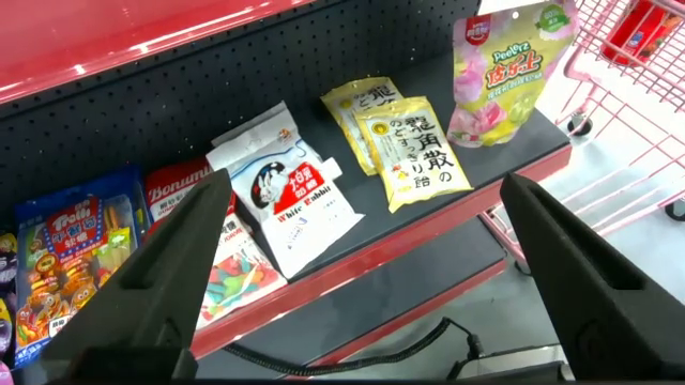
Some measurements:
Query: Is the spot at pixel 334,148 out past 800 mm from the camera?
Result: No.
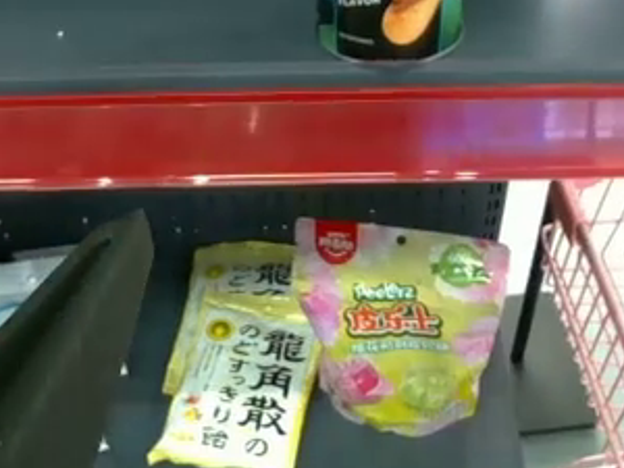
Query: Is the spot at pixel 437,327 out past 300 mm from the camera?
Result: Yes.
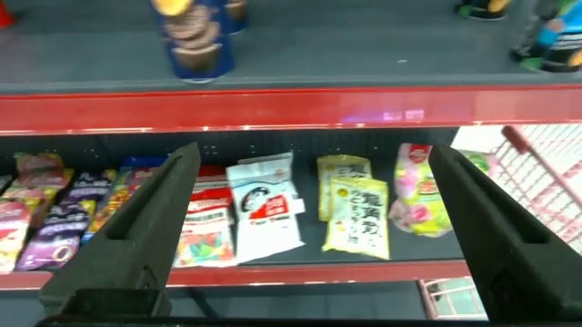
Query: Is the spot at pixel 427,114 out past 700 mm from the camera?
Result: No.
